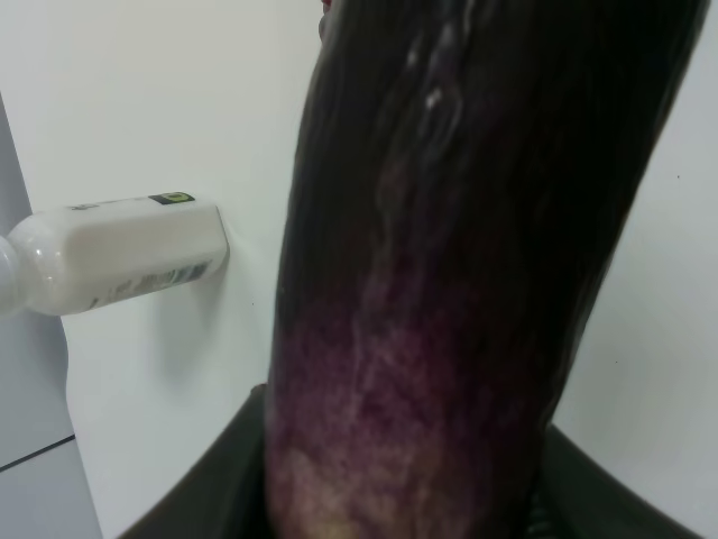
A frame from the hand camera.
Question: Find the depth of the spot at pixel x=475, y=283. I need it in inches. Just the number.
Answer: 2.8

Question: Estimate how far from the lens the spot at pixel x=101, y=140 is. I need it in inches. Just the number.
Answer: 18.0

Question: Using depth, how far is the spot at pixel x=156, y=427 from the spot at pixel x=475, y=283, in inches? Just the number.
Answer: 18.3

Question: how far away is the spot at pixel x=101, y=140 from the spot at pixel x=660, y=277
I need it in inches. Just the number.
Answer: 13.9

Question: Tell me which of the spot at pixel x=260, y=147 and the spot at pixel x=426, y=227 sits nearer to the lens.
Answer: spot at pixel x=426, y=227

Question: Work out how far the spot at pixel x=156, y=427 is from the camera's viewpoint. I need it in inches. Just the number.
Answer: 19.4

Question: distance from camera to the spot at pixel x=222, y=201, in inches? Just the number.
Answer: 16.0

